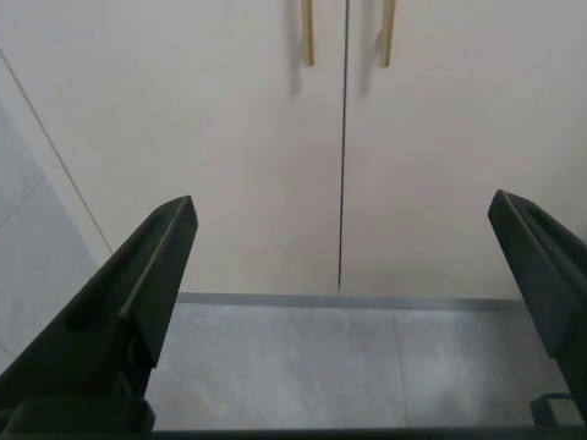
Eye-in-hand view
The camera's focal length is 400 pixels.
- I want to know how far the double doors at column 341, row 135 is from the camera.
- 51.0 cm
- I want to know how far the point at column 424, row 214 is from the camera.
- 59.3 cm
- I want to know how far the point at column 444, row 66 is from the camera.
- 43.5 cm
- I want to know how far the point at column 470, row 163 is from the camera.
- 52.0 cm
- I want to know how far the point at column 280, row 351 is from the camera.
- 81.5 cm
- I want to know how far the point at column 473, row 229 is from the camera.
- 60.4 cm
